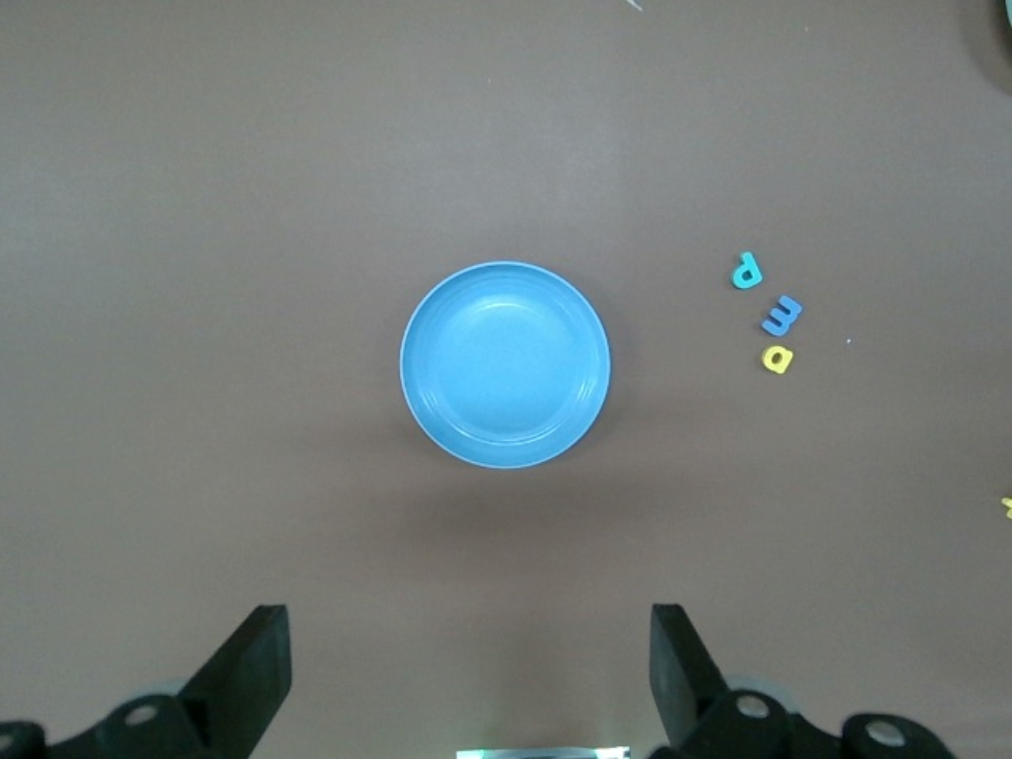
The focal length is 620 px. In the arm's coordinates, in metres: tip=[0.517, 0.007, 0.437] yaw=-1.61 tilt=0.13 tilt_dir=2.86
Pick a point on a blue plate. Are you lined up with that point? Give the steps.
Blue plate: at (505, 366)
Where the gripper would land: (514, 353)
Offset right in the picture ~ -0.009 m
Offset up in the picture ~ -0.012 m
Picture right, in the arm's axes = (cos(yaw), sin(yaw)) = (cos(-1.61), sin(-1.61)) = (-0.039, -0.999)
Picture up, in the arm's axes = (-sin(yaw), cos(yaw)) = (0.999, -0.039)
Move = offset right * picture right + offset up * picture up = -0.009 * (-0.039, -0.999) + (-0.012) * (0.999, -0.039) = (-0.012, 0.009) m
New position = tip + move = (0.517, 0.007) + (-0.012, 0.009) = (0.505, 0.016) m
Distance to move = sqrt((-0.012)**2 + 0.009**2) = 0.015 m
Lined up (within 0.02 m)? 0.015 < 0.02, so yes
